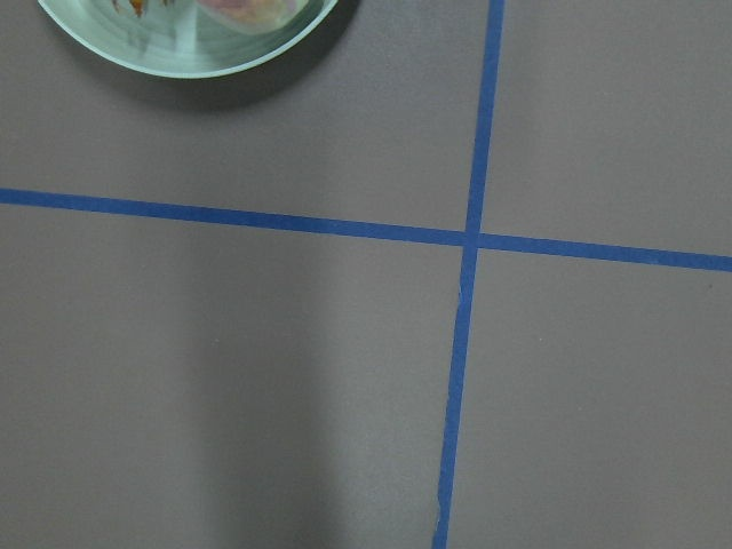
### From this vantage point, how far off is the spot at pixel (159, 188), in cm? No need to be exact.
Roughly 36 cm from the viewpoint.

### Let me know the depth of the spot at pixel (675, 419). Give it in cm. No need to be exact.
Depth: 37 cm.

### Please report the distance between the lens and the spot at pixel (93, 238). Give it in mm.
Around 363 mm.

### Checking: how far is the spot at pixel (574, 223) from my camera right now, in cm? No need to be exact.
Estimated at 36 cm.

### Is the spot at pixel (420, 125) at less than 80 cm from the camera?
Yes.

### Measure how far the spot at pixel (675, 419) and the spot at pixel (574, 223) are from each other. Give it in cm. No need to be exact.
16 cm

